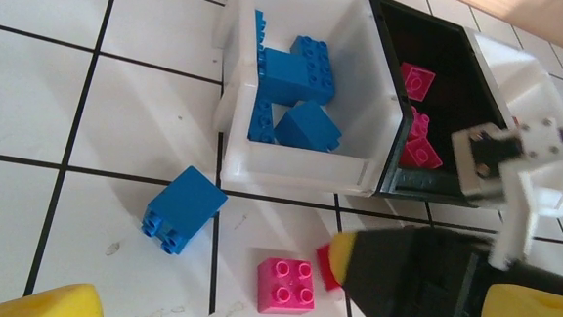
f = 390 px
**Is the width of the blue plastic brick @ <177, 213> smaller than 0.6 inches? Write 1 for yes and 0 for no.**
0

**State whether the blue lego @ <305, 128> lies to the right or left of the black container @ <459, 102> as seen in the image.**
left

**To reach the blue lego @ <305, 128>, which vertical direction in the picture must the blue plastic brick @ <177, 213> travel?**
up

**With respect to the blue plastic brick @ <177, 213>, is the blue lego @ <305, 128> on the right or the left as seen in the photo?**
right

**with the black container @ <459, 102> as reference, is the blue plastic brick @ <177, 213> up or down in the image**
down

